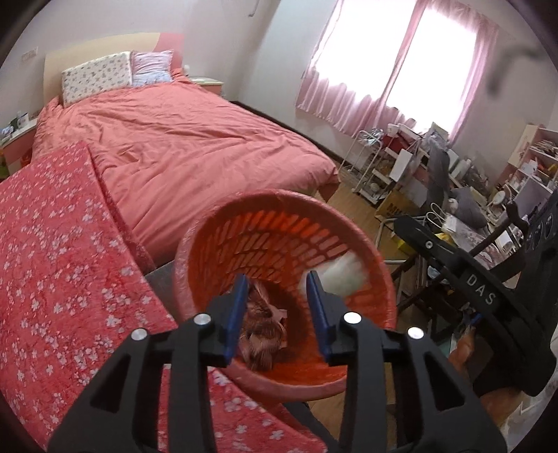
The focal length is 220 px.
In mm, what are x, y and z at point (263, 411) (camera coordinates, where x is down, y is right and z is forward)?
(138, -11, 117)

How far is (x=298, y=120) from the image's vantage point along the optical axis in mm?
2360

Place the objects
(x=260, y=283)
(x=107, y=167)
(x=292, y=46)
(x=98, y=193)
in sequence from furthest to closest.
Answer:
(x=292, y=46), (x=107, y=167), (x=260, y=283), (x=98, y=193)

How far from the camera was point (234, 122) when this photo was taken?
1081 mm

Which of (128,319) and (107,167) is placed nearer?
(128,319)

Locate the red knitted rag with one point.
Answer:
(261, 335)

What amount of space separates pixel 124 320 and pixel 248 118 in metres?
1.295

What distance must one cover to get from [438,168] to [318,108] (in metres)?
1.621

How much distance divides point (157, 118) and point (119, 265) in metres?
1.120

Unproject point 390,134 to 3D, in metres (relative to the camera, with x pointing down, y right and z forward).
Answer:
(-0.767, 0.919, 1.468)

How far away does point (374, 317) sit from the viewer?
247 millimetres

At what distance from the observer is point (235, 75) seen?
2341 mm

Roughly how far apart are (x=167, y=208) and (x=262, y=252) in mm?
323

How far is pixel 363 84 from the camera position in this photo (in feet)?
5.506

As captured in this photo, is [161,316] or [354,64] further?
[354,64]

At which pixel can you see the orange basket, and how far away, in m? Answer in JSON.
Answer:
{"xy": [279, 223], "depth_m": 0.340}

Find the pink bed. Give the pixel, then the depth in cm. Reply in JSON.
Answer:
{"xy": [181, 146], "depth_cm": 77.1}

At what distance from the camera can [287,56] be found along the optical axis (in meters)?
1.997

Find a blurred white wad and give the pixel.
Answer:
[343, 274]

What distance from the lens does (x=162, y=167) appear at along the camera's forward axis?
641 mm

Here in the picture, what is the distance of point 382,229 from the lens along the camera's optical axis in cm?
159.4
